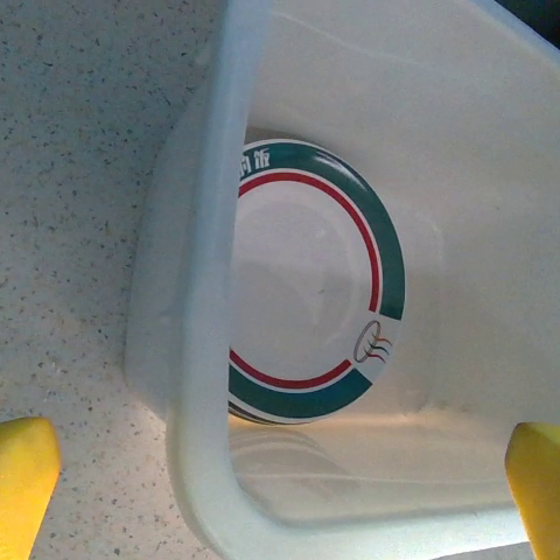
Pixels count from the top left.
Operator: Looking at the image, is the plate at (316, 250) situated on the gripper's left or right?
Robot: Right
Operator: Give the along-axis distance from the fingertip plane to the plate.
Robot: 8.9 inches
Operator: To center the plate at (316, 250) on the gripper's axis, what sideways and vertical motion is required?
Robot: 1.0 inches right, 2.1 inches down
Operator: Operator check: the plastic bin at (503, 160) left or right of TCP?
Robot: Right
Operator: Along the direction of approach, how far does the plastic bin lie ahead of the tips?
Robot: 10.2 inches
